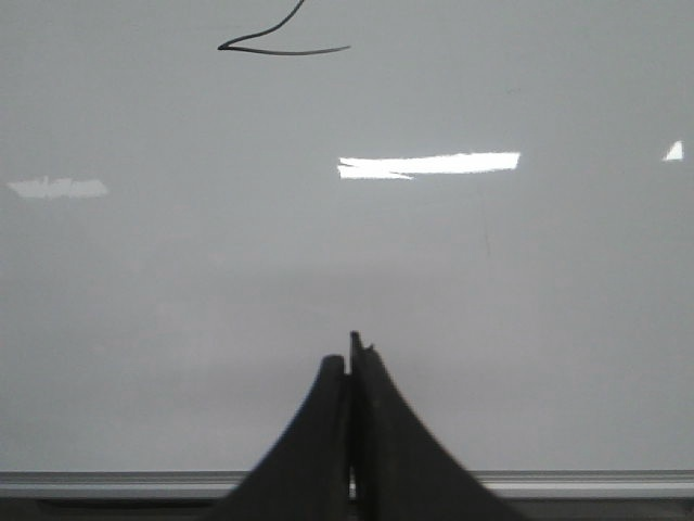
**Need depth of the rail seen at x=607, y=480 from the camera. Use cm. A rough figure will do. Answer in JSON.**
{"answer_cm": 35}

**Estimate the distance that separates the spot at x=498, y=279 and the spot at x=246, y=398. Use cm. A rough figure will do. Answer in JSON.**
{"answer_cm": 19}

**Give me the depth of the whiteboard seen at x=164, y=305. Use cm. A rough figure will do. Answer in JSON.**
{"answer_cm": 37}

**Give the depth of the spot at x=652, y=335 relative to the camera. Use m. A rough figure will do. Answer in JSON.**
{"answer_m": 0.34}

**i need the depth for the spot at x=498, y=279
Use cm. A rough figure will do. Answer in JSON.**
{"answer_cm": 35}

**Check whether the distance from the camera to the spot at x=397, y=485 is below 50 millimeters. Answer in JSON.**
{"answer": false}

